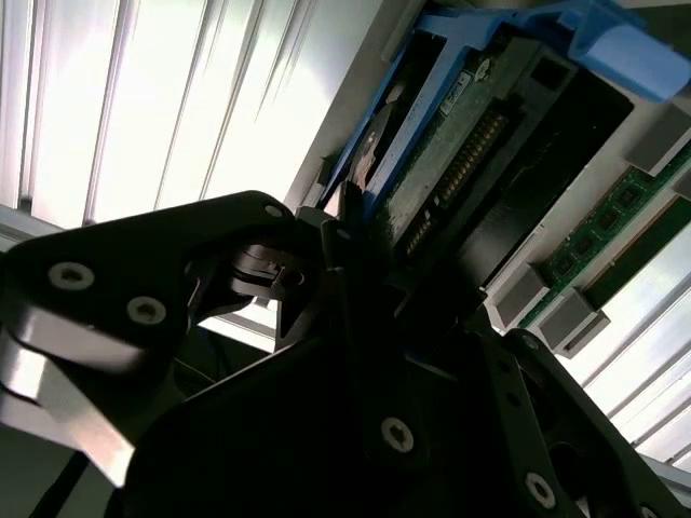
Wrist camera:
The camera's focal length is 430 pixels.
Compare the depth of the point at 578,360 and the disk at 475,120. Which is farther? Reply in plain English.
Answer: Between the point at 578,360 and the disk at 475,120, the more distant from the lens is the point at 578,360.
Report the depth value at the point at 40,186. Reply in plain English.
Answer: The camera is separated from the point at 40,186 by 25.8 cm.
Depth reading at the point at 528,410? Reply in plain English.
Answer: Along the camera's viewing axis, the point at 528,410 is 8.6 cm out.
